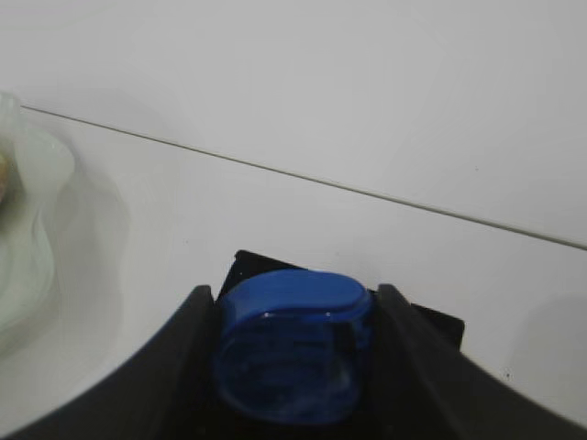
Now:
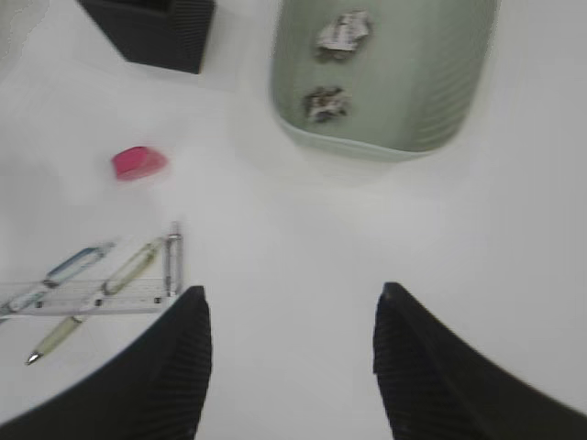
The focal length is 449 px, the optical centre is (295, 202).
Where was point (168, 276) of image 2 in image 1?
out of view
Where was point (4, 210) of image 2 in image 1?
out of view
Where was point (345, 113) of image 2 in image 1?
out of view
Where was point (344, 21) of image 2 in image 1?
out of view
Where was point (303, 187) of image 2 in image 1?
out of view
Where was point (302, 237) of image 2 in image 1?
out of view
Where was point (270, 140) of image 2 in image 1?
out of view
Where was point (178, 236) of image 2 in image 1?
out of view
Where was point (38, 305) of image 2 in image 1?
out of view
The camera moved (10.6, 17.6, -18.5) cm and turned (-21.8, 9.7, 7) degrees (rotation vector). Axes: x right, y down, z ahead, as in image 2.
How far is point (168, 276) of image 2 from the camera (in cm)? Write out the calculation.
In image 1: out of view, so can't triangulate
Depth by eye ~ 39.2 cm
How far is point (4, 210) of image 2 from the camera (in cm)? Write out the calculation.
In image 1: out of view, so can't triangulate
Depth by eye ~ 40.8 cm
